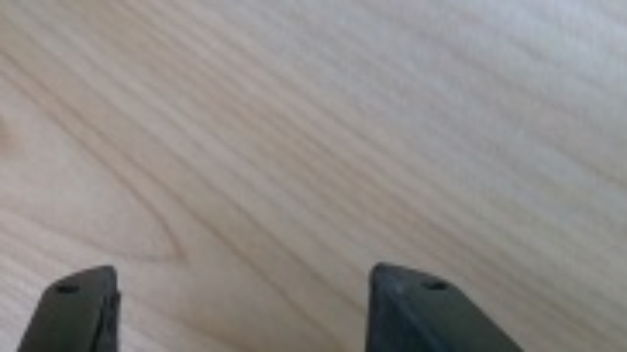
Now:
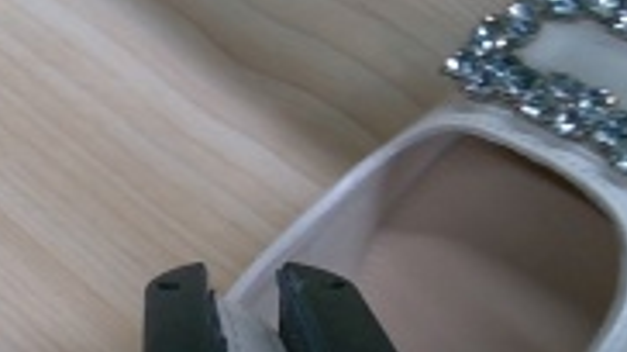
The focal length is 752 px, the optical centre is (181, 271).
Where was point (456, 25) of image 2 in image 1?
out of view
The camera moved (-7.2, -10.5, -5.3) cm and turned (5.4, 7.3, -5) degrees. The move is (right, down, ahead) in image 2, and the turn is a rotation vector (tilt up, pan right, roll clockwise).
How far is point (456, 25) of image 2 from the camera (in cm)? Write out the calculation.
Match in image 1: out of view, so can't triangulate
Depth by eye ≈ 19.7 cm
